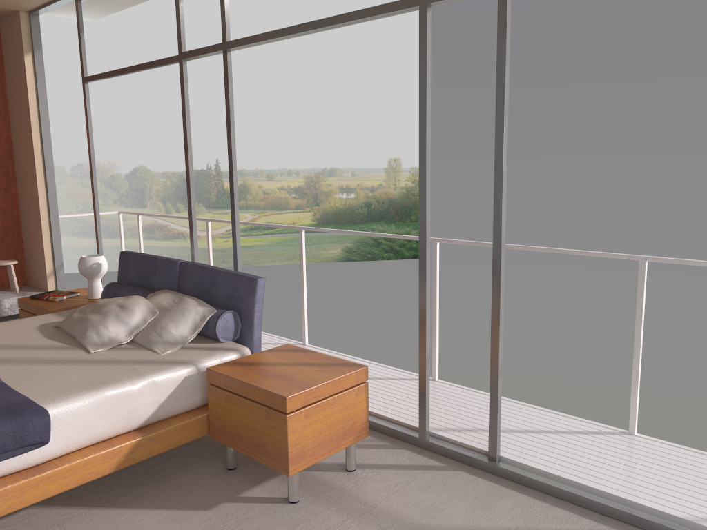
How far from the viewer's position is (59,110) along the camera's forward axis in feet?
72.0

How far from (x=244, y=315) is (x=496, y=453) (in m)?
1.62

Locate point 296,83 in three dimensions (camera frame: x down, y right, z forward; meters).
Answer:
(-6.81, -2.13, 22.93)

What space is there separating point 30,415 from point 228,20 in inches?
113

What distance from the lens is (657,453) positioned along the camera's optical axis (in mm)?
3195

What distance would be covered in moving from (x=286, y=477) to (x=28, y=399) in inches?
48.6

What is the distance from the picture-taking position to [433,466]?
326 cm

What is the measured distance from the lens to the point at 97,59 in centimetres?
2185

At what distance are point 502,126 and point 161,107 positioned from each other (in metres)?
21.6

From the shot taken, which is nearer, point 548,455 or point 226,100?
point 548,455

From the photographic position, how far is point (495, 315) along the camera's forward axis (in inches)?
121

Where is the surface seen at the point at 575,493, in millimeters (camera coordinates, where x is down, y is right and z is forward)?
(1070, 1038, 2862)

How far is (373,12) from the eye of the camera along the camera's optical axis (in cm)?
328

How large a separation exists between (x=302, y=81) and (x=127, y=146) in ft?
22.5

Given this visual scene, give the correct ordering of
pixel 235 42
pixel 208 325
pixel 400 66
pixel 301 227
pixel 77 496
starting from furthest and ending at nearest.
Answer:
pixel 400 66
pixel 301 227
pixel 235 42
pixel 208 325
pixel 77 496

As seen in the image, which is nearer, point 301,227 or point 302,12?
point 301,227

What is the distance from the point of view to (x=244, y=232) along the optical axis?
23.6 m

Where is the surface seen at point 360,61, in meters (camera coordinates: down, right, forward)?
(-7.71, 0.25, 23.12)

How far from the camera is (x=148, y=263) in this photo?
4.42m

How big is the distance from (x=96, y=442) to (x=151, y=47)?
71.7 ft

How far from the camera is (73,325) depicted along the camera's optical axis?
12.3 feet

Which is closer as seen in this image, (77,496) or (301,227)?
(77,496)

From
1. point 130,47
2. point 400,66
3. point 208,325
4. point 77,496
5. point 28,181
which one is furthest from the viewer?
point 400,66
